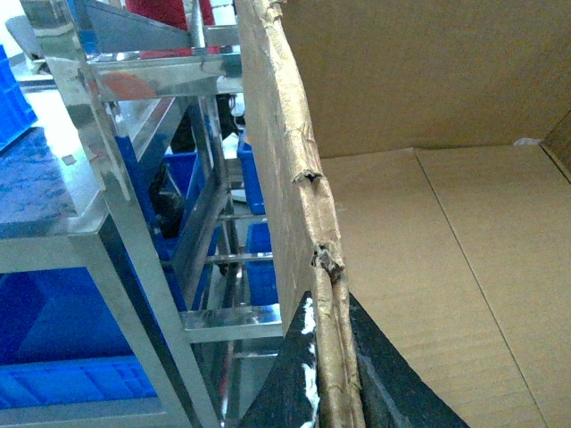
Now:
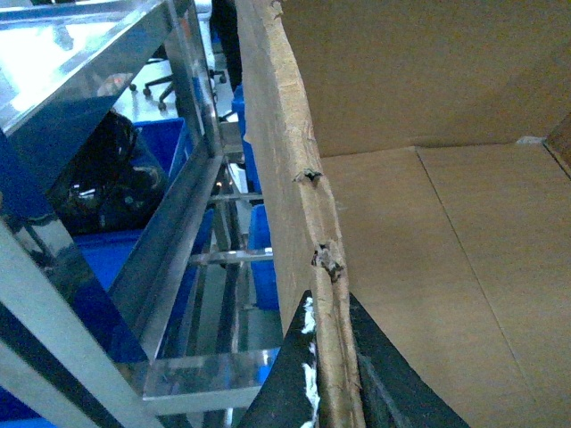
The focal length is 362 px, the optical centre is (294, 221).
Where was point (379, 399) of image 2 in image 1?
on the gripper
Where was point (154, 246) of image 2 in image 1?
[183, 250]
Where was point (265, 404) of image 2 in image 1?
on the gripper
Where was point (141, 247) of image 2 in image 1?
[176, 250]
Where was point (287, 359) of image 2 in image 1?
on the gripper
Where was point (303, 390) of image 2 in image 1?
on the gripper
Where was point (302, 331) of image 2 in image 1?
on the gripper
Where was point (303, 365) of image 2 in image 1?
on the gripper
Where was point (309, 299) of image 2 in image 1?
on the gripper
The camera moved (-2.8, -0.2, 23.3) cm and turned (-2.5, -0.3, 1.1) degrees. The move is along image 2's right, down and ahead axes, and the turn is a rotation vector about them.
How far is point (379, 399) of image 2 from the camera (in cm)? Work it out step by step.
Match in image 1: it moves with the camera, so can't triangulate
Depth by eye ≈ 6.5 cm
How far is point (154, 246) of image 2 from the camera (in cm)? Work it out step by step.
Match in image 1: (183, 250)
Lens distortion: small
With the camera's turn undone = (183, 250) rotated by (2.5, 0.3, -1.1) degrees = (186, 236)
Shift in x = 186 − 154 = 32 px
Pixels from centre = 186 − 294 = -108 px
Depth = (focal length × move right − pixels from centre × move ahead) / shift = (362 × (-2.8) − (-108) × 23.3) / 32 = (-1013.6 − (-2516.4)) / 32 = 1502.8 / 32 = 47.0 cm
